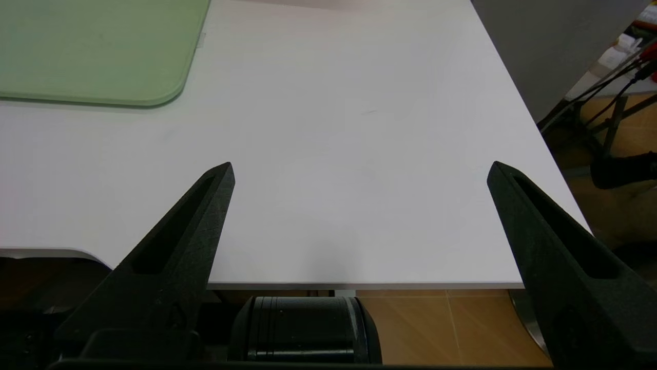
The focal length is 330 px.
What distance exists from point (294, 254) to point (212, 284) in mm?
65

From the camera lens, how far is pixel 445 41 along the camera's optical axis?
46.2cm

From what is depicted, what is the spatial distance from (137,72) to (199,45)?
0.249 ft

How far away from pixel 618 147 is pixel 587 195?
18.44 inches

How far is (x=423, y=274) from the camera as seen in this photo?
0.886 ft

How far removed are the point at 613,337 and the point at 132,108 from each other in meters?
0.371

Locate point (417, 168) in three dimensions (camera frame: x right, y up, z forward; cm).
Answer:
(8.5, 1.8, 32.9)

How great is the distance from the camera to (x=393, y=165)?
1.073 ft

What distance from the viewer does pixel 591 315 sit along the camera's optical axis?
0.067m

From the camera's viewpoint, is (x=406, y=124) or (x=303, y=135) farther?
(x=406, y=124)

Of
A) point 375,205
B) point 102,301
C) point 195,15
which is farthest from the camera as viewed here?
point 195,15

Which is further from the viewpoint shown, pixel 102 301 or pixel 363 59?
pixel 363 59

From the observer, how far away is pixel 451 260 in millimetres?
280

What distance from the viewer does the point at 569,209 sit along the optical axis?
0.330 meters

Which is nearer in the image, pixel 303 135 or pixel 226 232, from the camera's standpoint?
pixel 226 232

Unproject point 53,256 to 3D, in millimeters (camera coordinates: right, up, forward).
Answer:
(-207, -51, 245)

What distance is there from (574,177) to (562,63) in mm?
785

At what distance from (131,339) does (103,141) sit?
0.987ft

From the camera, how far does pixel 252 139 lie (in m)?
0.319

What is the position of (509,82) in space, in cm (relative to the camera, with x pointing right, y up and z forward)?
(23.1, 13.5, 42.9)

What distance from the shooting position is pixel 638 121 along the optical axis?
1.706 m

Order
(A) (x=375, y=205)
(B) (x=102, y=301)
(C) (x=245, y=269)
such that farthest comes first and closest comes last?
(A) (x=375, y=205) → (C) (x=245, y=269) → (B) (x=102, y=301)

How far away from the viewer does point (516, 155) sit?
0.358m
